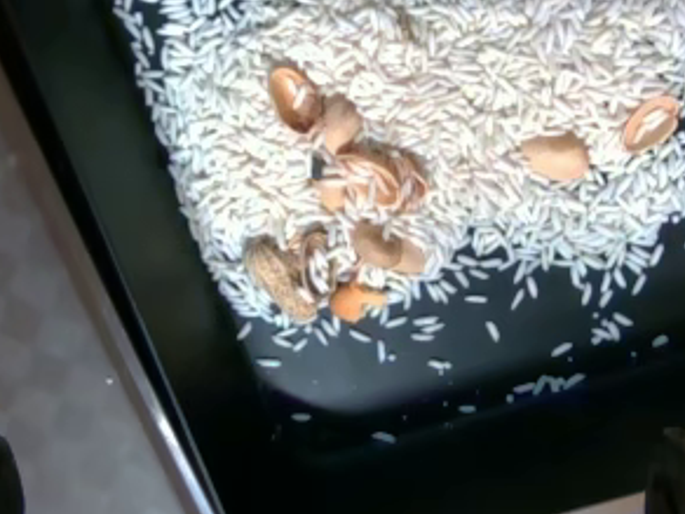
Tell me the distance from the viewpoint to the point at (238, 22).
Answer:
About 20.0 cm.
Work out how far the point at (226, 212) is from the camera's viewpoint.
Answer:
About 21.3 cm.
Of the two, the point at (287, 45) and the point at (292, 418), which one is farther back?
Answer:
The point at (292, 418).
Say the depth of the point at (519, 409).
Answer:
About 22.8 cm.
